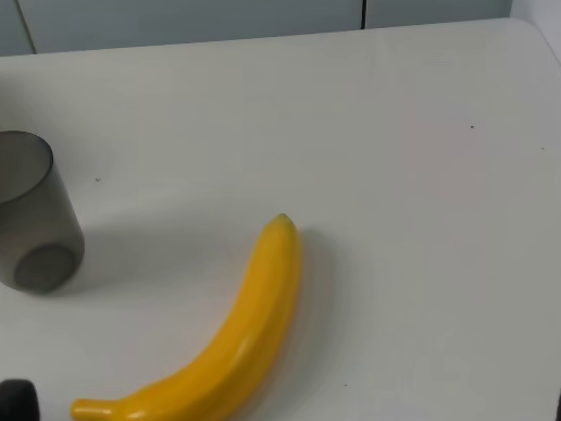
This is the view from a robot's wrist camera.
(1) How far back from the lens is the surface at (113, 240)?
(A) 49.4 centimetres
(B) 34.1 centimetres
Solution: A
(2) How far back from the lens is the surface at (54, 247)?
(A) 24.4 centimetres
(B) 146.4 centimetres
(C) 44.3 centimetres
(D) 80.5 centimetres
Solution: C
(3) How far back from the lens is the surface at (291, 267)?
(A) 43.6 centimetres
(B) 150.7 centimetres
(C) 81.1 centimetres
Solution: A
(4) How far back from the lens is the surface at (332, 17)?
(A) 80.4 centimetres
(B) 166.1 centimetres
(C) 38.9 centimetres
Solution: A
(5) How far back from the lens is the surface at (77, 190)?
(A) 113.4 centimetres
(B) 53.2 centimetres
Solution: B
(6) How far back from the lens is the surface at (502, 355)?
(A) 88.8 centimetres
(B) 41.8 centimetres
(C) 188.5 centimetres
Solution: B
